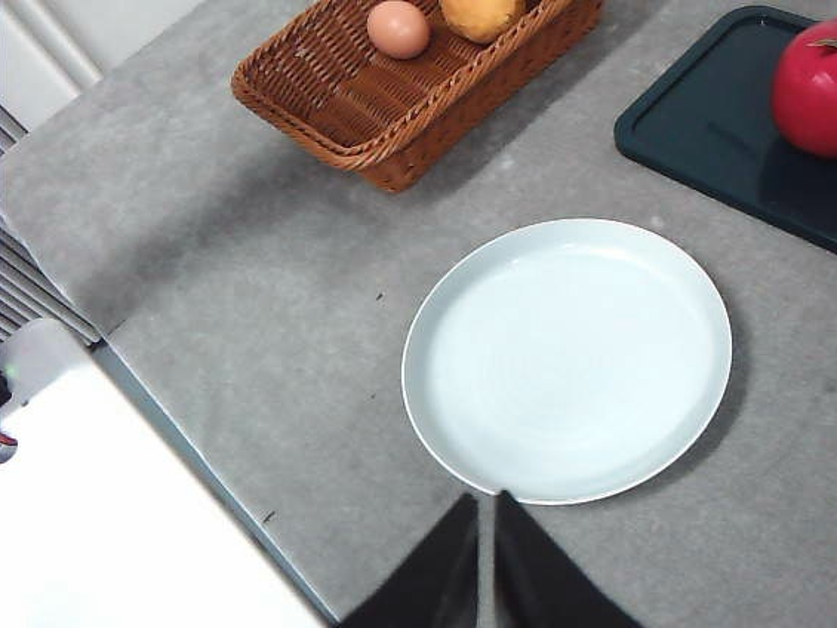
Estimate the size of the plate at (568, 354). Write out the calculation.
Real size ≈ 18.3 cm
Edge pixels: (402, 361), (729, 361)
Size in the image = 729 − 402 = 327 px
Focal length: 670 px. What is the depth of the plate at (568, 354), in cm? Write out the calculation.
Depth = focal length × real size / size in the image = 670 × 18.3 / 327 = 37.5 cm
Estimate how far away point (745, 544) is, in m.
0.315
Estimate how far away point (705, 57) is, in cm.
48.1
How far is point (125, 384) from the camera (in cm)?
48.2
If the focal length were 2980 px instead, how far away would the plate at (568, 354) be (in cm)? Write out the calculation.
Depth = focal length × real size / size in the image = 2980 × 18.3 / 327 = 166.8 cm
